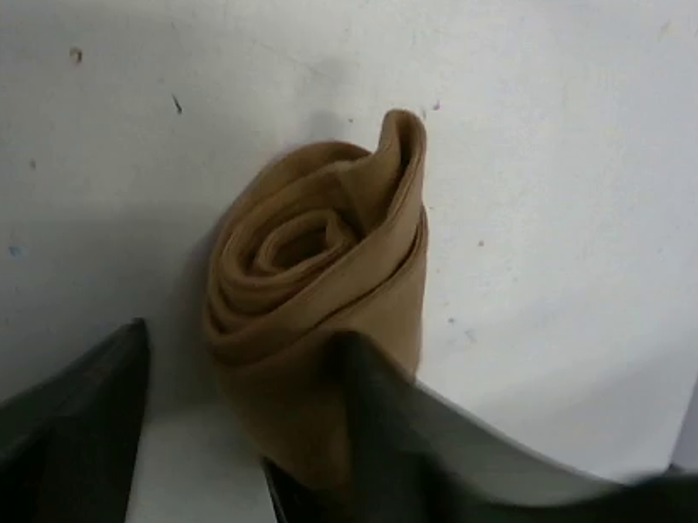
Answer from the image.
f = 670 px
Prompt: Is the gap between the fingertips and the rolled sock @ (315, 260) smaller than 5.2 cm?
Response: yes

